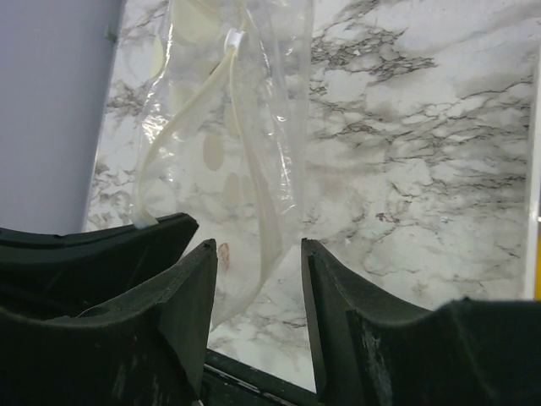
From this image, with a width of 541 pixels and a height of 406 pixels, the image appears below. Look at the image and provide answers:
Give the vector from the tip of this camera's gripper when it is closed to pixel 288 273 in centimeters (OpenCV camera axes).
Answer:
(2.5, 6.3, 25.4)

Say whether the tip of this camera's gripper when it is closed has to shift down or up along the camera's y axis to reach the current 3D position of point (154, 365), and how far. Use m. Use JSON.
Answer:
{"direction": "down", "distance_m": 0.017}

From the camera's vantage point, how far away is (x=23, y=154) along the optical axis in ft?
1.81

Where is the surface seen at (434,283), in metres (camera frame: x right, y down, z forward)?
(0.161, 0.078, 0.328)

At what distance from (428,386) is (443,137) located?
349mm

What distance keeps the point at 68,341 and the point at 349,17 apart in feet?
1.48

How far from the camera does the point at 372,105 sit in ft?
1.23

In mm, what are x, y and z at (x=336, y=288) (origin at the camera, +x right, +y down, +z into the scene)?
(17, 22, 89)

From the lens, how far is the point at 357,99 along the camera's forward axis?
385 mm

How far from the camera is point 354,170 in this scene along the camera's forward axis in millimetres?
378

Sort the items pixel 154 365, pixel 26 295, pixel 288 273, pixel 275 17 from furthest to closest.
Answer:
pixel 275 17, pixel 288 273, pixel 26 295, pixel 154 365

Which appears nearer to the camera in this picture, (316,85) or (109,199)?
(316,85)

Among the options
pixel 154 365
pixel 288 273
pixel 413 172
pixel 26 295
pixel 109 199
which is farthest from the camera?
pixel 109 199

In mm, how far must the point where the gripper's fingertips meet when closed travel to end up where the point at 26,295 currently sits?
118

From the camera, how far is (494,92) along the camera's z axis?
321mm

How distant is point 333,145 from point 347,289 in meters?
0.32

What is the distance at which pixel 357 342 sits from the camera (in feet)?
0.19

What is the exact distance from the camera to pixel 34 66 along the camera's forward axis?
55.5cm

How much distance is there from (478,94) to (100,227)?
58.9 cm

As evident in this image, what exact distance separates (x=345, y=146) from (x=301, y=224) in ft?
0.35

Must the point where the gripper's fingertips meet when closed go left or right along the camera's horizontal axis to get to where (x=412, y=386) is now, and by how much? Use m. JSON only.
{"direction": "right", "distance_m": 0.025}

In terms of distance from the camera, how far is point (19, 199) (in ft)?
1.83

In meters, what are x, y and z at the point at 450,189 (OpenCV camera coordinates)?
(0.178, -0.016, 0.330)

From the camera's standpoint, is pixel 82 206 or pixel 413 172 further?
pixel 82 206

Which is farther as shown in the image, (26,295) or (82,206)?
(82,206)

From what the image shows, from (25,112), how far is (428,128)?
620 mm

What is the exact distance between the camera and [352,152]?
1.253ft
